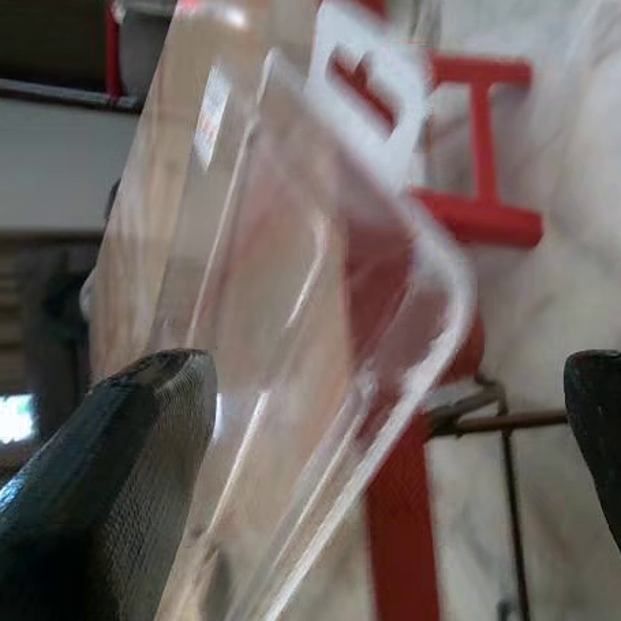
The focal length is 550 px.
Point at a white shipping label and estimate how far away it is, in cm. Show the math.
Pixel: (217, 89)
Endpoints: (199, 157), (222, 72)
Span in the image = sqrt((222 - 199)^2 + (157 - 72)^2) = 88 px
True span ≈ 3.1 cm
Depth = focal length * true span / span in the image = 550 * 3.1 / 88 = 19.4 cm
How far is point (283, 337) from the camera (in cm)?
14.2
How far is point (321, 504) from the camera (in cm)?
11.9
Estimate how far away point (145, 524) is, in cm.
6.9
